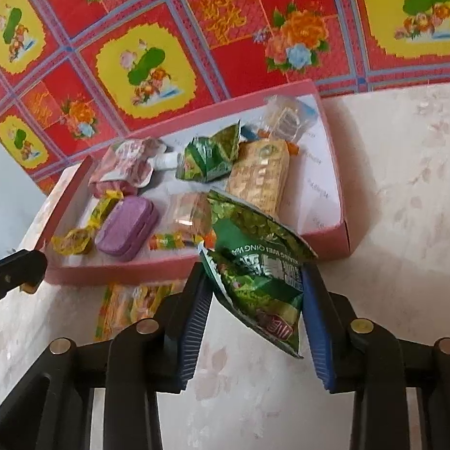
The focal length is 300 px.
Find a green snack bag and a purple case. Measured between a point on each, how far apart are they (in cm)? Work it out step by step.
Green snack bag: pixel (254, 258), depth ≈ 10.6 cm
Purple case: pixel (125, 230), depth ≈ 22.1 cm
Difference across the image ≈ 10.5 cm
Depth difference = 22.1 - 10.6 = 11.5 cm
Total distance = √(difference across the image² + depth difference²) = √(10.5² + 11.5²) = 15.6 cm
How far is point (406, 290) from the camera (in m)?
0.136
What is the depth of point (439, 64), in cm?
23.7
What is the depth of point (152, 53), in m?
0.273
